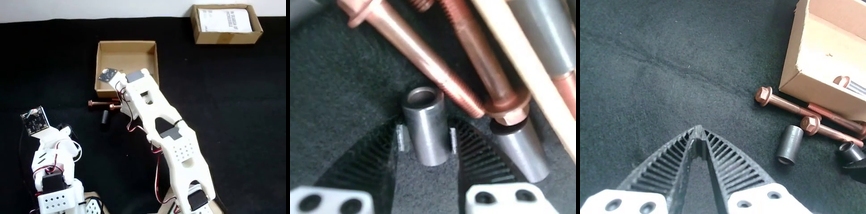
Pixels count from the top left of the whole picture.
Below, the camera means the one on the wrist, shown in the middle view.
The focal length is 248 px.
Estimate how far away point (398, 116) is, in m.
0.130
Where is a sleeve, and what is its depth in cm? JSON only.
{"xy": [422, 110], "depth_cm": 10.8}
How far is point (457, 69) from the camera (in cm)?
12.6
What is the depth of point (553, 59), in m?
0.108
